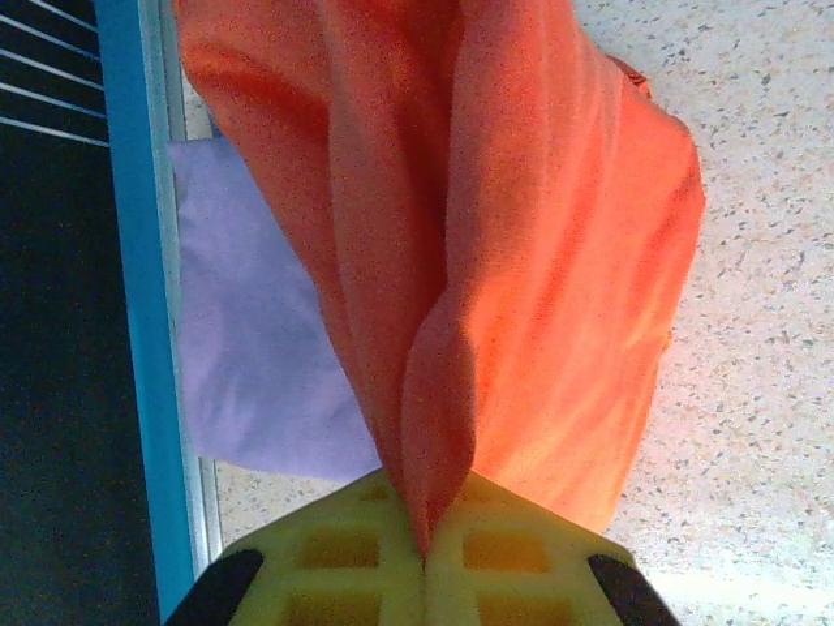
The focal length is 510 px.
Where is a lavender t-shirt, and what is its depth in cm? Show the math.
Location: (261, 352)
Edge pixels: (169, 146), (294, 475)
Apparent span = √((294 − 169)² + (475 − 146)²) = 352 px
Physical span ≈ 18.9 cm
Distance from the camera = focal length × physical span / apparent span = 510 × 18.9 / 352 = 27.4 cm
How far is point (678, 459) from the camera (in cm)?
24.6
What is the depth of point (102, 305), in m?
0.326
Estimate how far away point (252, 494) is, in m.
0.322
